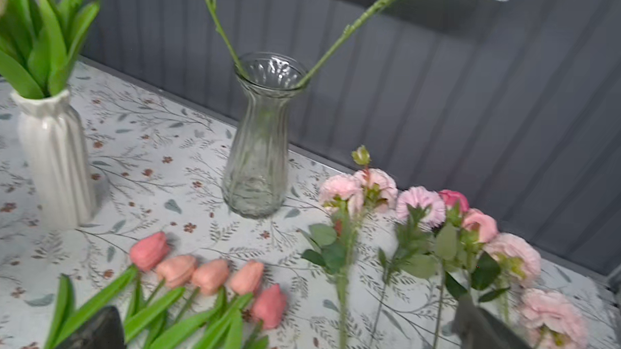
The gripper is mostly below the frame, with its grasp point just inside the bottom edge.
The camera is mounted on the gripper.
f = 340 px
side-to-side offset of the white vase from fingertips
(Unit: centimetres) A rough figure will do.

26 centimeters left

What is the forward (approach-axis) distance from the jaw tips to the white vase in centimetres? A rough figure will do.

26 centimeters

